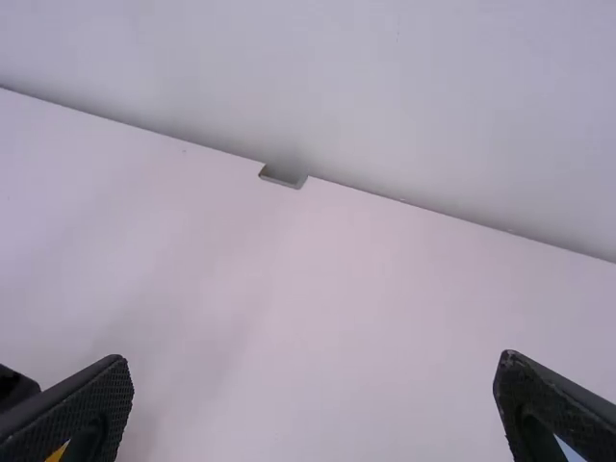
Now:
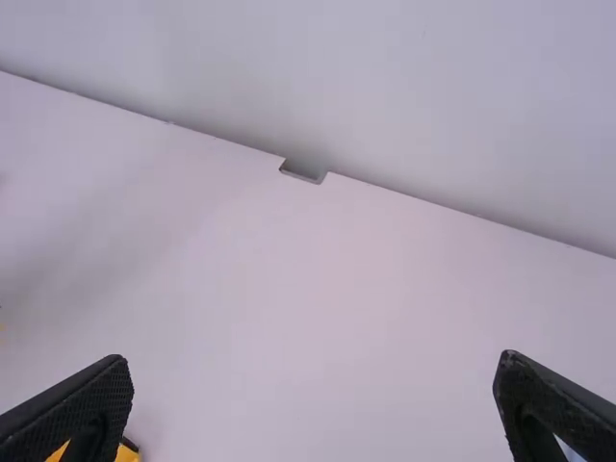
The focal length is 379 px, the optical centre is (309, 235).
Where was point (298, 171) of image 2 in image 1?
[278, 176]
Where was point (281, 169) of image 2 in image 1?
[260, 175]
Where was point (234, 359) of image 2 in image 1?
[213, 371]
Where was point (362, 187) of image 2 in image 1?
[344, 191]
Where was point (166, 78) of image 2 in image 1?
[143, 86]
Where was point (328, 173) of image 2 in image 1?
[308, 178]
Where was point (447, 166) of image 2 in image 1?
[427, 168]
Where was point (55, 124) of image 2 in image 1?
[31, 135]
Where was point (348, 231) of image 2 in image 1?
[330, 237]
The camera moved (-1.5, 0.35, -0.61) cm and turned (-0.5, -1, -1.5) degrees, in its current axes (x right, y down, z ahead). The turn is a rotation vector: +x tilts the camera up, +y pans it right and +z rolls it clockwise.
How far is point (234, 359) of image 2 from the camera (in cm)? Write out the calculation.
Match in image 1: (213, 371)
Lens distortion: small
Without the rotation = (213, 371) rotated by (0.5, 1, 1.5) degrees = (217, 364)
Parallax in x = 217 − 234 = -17 px
Pixels from centre = 217 − 309 = -92 px
Depth = (focal length × move right − pixels from centre × move ahead) / parallax = (379 × (-1.5) − (-92) × (-0.61)) / (-17) = (-568.5 − 56.12) / (-17) = -624.62 / (-17) = 36.7 cm
